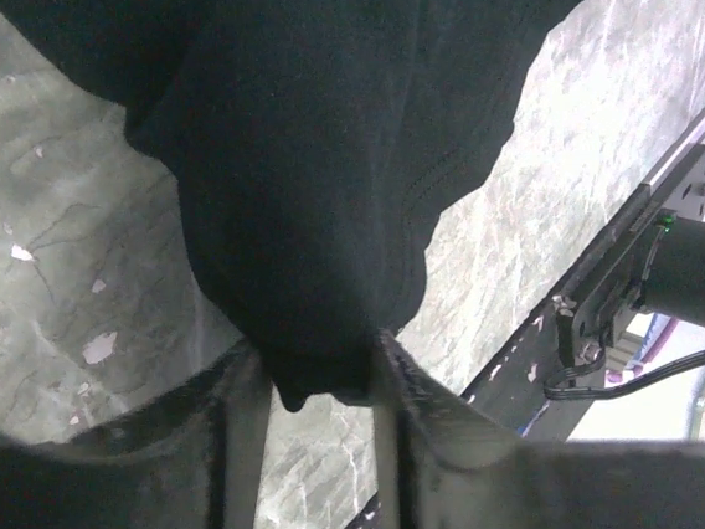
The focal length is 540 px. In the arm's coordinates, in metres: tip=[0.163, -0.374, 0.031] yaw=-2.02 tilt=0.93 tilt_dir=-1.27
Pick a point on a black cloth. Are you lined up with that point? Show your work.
Black cloth: at (315, 88)
Spot straight below the gripper: (320, 335)
Gap right in the image ≈ -0.009 m
Gap up in the image ≈ 0.065 m
Image right, in the arm's axes = (cos(yaw), sin(yaw)) = (cos(-2.02), sin(-2.02)) = (-0.434, -0.901)
Image up, in the arm's axes = (-sin(yaw), cos(yaw)) = (0.901, -0.434)
Move = gap right × image right + gap up × image up = -0.009 × (-0.434, -0.901) + 0.065 × (0.901, -0.434) = (0.062, -0.020) m
Target = tip + move = (0.163, -0.374) + (0.062, -0.020) = (0.225, -0.394) m
Distance to move = √(0.062² + (-0.020)²) = 0.065 m
Lined up (within 0.02 m)? 0.065 ≥ 0.02, so no
